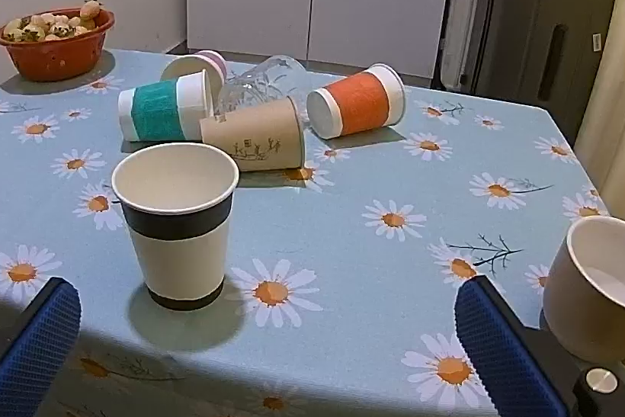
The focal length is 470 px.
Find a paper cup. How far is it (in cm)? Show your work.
Location: (174, 189)
Edge pixels: (163, 144), (216, 297)
Size in pixels = √((216 − 163)² + (297 − 144)²) = 162 px
Actual size ≈ 10.5 cm
Distance = focal length × actual size / size in pixels = 470 × 10.5 / 162 = 30.5 cm
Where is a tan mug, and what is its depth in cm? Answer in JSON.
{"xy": [594, 293], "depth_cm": 21.9}
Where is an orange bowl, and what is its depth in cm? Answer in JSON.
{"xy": [47, 59], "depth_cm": 58.3}
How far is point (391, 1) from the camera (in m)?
1.63
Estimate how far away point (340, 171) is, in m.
0.45
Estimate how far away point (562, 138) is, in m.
0.53
